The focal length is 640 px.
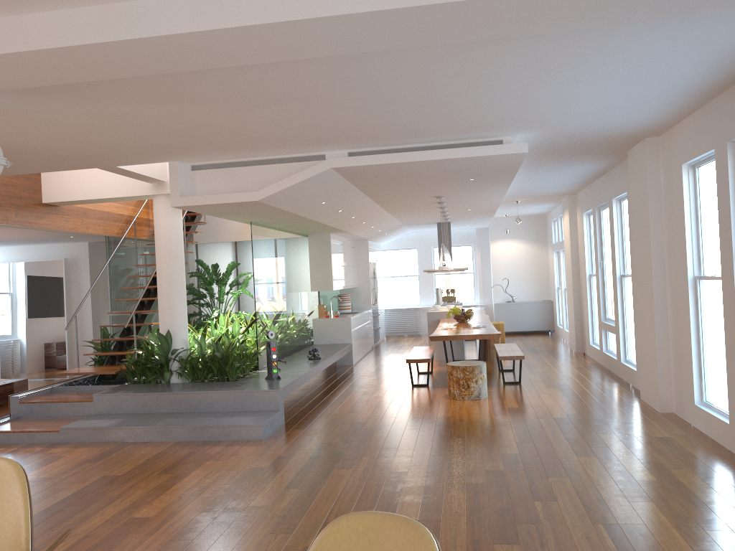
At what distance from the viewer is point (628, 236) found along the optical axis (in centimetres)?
803

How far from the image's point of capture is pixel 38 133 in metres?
4.83

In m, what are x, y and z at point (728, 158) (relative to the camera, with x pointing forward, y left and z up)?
(4.67, -2.65, 0.86)

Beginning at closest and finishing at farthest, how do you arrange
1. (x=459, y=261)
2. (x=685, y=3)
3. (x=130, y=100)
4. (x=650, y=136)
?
(x=685, y=3)
(x=130, y=100)
(x=650, y=136)
(x=459, y=261)

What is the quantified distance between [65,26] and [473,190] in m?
5.91

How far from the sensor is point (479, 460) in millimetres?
4982

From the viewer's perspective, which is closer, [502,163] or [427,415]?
[502,163]

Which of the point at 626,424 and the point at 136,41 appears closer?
the point at 136,41

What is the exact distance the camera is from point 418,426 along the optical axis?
6.21 meters

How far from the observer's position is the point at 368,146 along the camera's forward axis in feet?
19.5

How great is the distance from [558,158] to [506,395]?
2.80m

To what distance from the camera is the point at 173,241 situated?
746 cm

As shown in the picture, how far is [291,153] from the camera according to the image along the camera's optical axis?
6.12m

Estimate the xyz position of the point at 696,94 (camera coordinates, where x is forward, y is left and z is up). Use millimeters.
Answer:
(4706, -2433, 1340)

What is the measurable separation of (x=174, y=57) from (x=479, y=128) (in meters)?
3.00

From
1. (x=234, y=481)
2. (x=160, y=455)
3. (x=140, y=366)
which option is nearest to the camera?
(x=234, y=481)

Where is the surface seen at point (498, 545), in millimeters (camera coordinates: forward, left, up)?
(3430, -706, -1456)

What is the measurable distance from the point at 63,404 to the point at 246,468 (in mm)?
2989

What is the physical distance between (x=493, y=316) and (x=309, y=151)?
10171 mm

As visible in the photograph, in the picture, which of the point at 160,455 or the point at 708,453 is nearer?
the point at 708,453

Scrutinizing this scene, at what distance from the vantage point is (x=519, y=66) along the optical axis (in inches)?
151

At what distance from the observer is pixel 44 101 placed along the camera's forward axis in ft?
13.3

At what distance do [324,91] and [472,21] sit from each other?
4.77 feet
